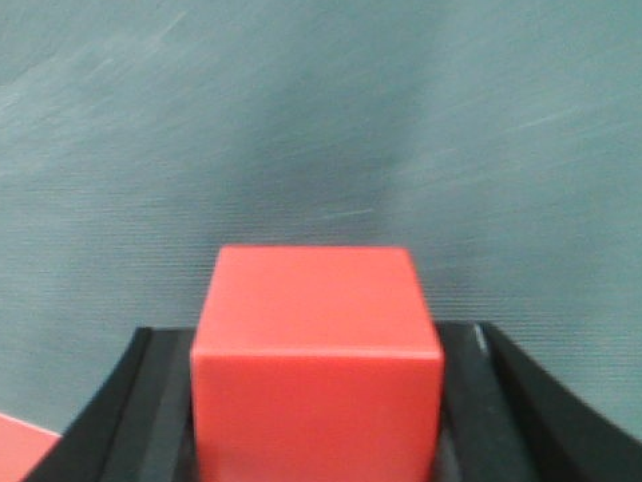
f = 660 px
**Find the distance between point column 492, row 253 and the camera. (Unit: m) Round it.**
0.22 metres.

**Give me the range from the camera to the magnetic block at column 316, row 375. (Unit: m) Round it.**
0.09 metres.

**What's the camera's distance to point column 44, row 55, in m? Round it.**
0.23 metres.

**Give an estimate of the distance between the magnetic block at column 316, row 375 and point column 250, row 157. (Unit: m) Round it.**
0.14 metres.

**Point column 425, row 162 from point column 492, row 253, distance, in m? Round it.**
0.04 metres.

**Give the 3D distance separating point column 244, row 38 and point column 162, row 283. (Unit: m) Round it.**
0.09 metres.

